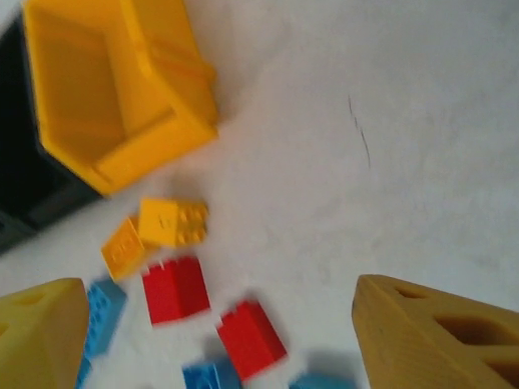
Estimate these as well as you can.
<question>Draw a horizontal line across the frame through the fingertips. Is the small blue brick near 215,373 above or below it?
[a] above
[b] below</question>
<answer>[b]</answer>
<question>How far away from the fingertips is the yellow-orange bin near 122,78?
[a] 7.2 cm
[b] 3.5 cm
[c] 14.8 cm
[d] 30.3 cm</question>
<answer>[d]</answer>
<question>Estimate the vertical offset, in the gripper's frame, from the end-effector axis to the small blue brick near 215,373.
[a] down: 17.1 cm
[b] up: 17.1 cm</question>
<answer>[a]</answer>
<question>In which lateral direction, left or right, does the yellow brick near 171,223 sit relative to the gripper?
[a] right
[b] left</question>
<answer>[b]</answer>
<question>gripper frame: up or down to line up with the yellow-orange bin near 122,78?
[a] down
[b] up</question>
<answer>[a]</answer>
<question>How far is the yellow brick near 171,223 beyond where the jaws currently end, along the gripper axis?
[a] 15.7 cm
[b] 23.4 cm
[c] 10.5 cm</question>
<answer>[a]</answer>
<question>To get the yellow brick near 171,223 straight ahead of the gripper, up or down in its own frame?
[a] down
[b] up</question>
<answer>[a]</answer>
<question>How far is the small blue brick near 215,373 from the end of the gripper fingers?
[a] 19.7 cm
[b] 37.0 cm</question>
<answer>[a]</answer>
